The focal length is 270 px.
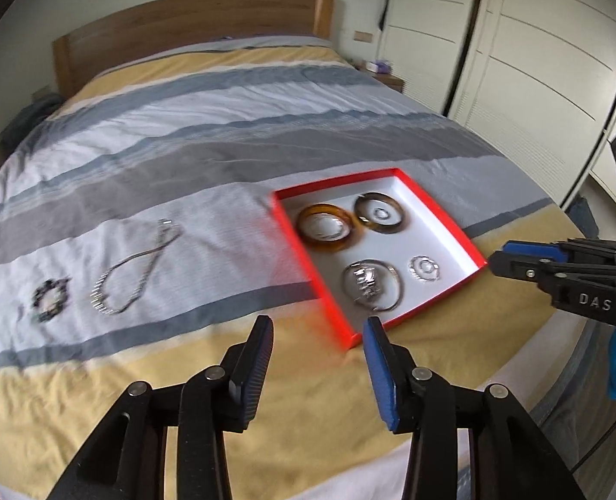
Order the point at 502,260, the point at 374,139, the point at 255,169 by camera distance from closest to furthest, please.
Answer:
the point at 502,260 → the point at 255,169 → the point at 374,139

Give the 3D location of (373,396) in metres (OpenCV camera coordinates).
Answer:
(0.056, 0.126, 0.199)

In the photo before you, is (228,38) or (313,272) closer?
(313,272)

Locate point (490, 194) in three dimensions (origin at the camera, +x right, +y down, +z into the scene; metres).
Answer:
(0.365, -0.114, 0.434)

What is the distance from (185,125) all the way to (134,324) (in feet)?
1.54

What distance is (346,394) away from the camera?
0.20 m

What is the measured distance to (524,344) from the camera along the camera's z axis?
233 mm

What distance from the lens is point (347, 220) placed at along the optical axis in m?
0.34

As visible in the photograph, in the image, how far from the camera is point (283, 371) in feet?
0.69

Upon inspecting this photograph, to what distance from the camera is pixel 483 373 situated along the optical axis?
0.21 meters

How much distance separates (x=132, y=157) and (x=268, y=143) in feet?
0.92

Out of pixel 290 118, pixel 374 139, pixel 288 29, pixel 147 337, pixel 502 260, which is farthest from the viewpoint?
pixel 288 29

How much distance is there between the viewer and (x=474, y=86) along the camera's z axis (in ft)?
3.53

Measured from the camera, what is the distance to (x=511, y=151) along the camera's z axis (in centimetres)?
102.5

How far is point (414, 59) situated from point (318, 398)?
200.1 centimetres

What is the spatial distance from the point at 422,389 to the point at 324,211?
30.1 cm

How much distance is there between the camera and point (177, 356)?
0.21 meters

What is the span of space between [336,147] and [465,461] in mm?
505

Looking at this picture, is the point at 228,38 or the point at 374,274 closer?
the point at 374,274

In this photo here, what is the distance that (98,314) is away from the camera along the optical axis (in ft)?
0.72

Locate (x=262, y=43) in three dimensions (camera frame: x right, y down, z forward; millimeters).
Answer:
(-258, -1109, 1095)

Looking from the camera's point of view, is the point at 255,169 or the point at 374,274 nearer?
the point at 374,274

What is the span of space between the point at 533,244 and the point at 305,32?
6.080 feet
